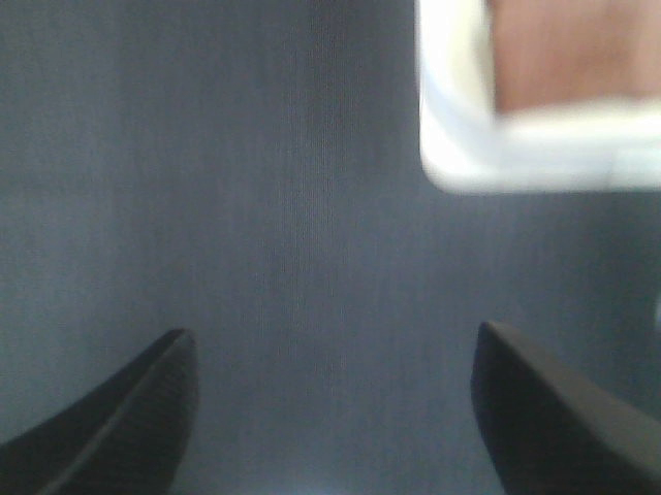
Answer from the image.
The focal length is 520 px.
**Question:** How much extra depth does pixel x=545, y=195 have over pixel x=488, y=356?
1. 0.277 m
2. 0.162 m
**Answer:** 1

**Question:** Out of pixel x=120, y=396 and pixel x=436, y=211, which one is the farther away?
1. pixel x=436, y=211
2. pixel x=120, y=396
**Answer:** 1

**Question:** Pixel x=242, y=373: more than 0.5 m from the lens or not?
1. Yes
2. No
**Answer:** 2

